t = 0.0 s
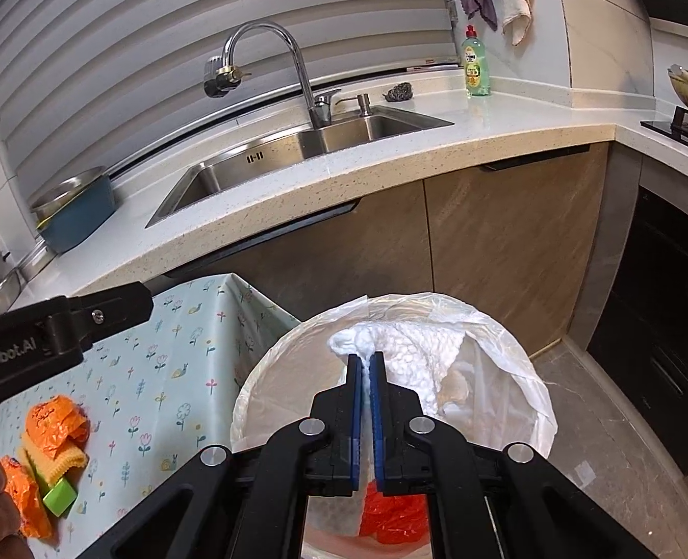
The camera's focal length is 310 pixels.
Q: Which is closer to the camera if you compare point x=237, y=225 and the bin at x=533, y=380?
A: the bin at x=533, y=380
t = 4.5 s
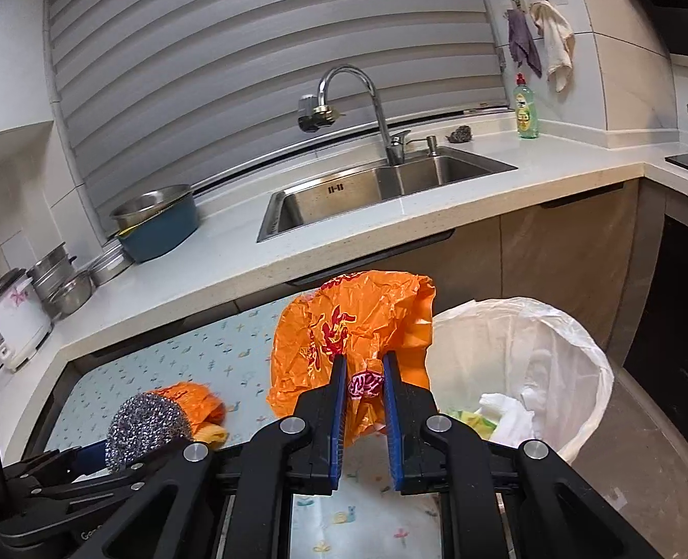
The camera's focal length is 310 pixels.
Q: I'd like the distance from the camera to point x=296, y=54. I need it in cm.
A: 83.2 cm
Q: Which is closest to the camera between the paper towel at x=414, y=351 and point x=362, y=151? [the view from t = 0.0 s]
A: the paper towel at x=414, y=351
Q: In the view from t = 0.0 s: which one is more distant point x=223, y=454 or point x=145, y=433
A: point x=145, y=433
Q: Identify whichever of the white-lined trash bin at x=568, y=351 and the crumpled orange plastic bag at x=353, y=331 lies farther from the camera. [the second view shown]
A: the white-lined trash bin
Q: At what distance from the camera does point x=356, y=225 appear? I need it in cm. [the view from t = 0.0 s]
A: 45.8 cm
